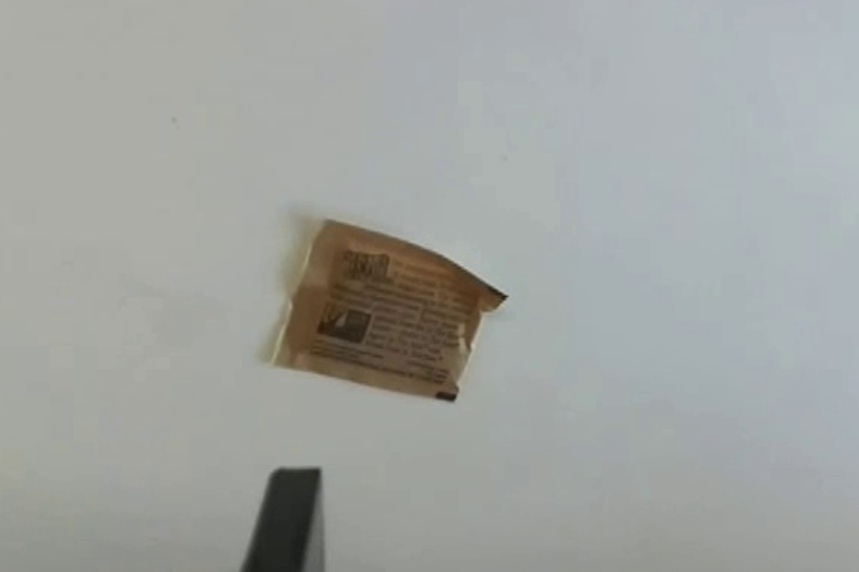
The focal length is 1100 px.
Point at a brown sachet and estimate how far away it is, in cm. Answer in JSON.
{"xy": [386, 302], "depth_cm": 33.9}
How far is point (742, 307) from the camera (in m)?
0.375
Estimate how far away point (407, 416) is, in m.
0.361
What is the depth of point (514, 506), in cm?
39.0
